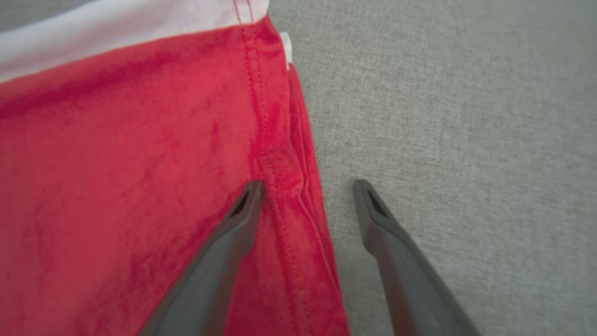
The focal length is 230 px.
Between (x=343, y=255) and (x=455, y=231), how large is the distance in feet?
0.164

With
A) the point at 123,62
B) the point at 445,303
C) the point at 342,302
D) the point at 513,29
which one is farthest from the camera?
the point at 513,29

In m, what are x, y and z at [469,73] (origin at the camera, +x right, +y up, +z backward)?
(0.089, 0.048, -0.116)

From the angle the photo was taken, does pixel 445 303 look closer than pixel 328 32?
Yes

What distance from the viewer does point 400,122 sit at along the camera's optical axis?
0.105 meters

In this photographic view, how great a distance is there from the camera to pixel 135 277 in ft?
0.293

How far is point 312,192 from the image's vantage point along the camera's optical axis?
9.6 cm

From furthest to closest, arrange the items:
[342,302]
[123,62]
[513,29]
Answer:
1. [513,29]
2. [123,62]
3. [342,302]

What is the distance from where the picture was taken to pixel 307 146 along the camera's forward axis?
100mm

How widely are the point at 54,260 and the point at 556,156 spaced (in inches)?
9.21

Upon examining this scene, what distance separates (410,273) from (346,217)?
0.113ft

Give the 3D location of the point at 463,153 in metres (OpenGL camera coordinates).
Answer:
(0.076, 0.006, -0.104)

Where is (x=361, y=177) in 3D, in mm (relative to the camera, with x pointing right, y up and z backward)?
(27, -4, -98)

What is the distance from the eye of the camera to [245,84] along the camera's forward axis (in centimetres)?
10.8

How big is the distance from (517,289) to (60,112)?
22.0cm

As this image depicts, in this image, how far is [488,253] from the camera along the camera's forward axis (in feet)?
0.313

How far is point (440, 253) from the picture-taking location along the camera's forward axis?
0.309ft

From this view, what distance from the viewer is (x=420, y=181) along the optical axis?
3.92 inches

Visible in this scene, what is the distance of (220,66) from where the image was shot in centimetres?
11.1

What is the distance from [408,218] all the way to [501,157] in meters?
0.056

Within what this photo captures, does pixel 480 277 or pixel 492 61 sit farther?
pixel 492 61

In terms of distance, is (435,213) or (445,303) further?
(435,213)

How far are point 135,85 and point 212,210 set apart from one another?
0.072m
